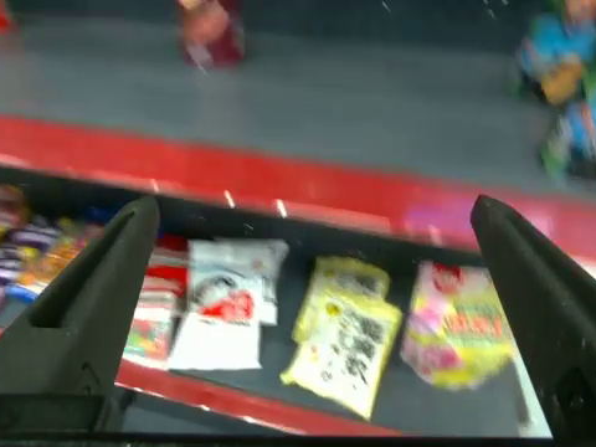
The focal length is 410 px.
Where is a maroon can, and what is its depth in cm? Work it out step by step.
Location: (212, 31)
Opposite edges: (181, 35), (242, 28)
Apparent size = √((242 − 181)² + (35 − 28)²) = 61 px
True size ≈ 6.2 cm
Depth = focal length × true size / apparent size = 410 × 6.2 / 61 = 41.7 cm
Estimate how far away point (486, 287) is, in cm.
49.6
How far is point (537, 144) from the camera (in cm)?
30.9
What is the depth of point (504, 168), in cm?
28.3
